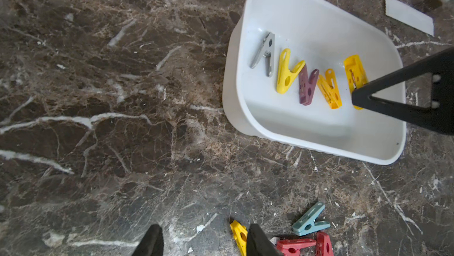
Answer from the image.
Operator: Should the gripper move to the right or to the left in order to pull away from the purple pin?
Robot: Left.
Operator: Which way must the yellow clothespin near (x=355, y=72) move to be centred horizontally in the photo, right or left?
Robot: Left.
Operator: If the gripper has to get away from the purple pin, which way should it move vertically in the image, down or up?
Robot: Down.
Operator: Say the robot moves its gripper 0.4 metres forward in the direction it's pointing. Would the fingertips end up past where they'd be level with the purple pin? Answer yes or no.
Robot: Yes.
